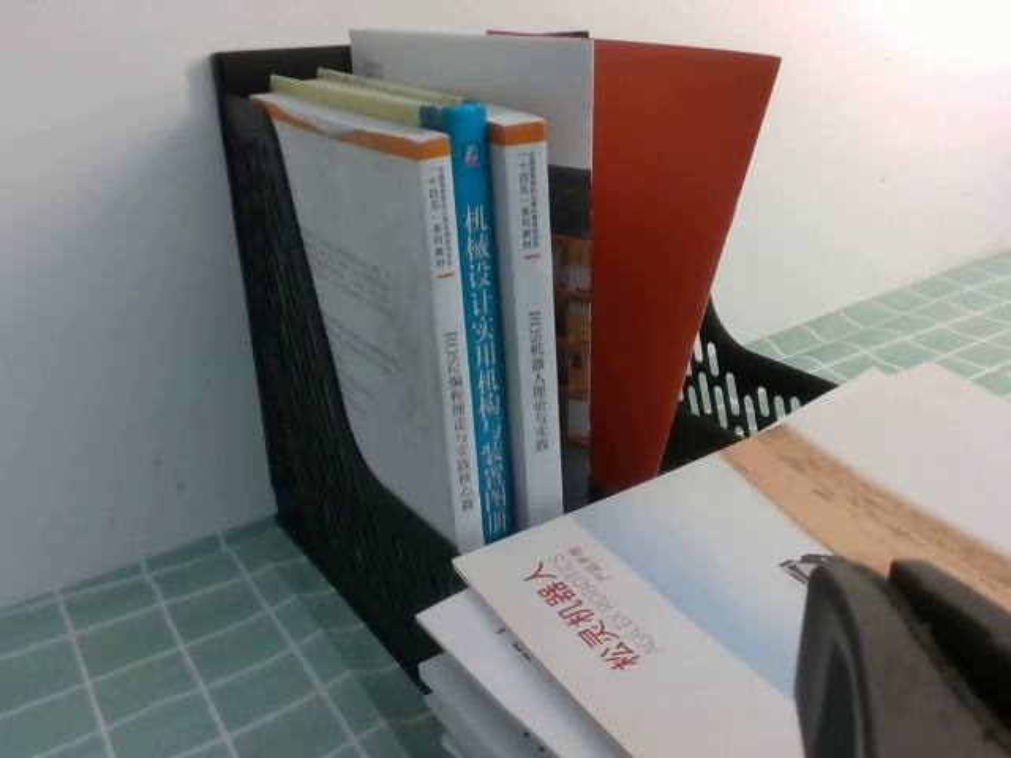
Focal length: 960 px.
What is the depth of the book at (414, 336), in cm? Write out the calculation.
True size ≈ 18.5 cm
Endpoints: (350, 114), (475, 546)
Size in pixels = √((475 - 350)² + (546 - 114)²) = 450 px
Distance = focal length · true size / size in pixels = 960 · 18.5 / 450 = 39.5 cm
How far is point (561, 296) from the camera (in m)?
0.413
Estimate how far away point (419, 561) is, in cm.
43.9
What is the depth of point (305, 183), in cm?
43.6
